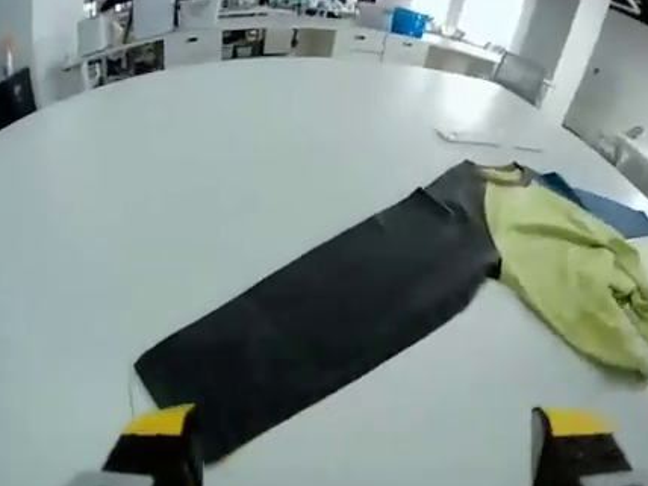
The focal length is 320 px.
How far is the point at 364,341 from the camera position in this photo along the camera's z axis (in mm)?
214

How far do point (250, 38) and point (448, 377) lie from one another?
504.2 centimetres

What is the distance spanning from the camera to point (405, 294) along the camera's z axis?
246 mm

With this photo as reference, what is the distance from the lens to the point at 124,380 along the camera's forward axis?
0.175 metres

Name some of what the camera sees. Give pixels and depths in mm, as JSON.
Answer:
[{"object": "blue mat", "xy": [610, 208], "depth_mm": 452}, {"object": "long black mat", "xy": [320, 309], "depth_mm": 230}, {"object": "white table", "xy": [168, 211], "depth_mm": 302}, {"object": "crumpled yellow-green garment", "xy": [570, 273], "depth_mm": 279}]

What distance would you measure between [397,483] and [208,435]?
11.8 cm

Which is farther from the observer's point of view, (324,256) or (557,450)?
(324,256)

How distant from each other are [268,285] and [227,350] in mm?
62

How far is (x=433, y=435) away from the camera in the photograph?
0.550ft

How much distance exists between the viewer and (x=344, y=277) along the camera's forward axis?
254mm

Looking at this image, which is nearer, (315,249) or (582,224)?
(315,249)

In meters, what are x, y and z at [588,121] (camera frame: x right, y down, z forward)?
(4.067, -2.111, 3.505)

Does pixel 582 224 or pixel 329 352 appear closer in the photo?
pixel 329 352

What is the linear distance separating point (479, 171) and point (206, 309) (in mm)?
396

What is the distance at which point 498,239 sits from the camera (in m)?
0.305

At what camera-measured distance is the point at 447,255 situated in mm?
283

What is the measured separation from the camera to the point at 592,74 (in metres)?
3.173

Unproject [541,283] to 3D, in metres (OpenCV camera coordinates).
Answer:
(0.216, 0.037, 0.264)
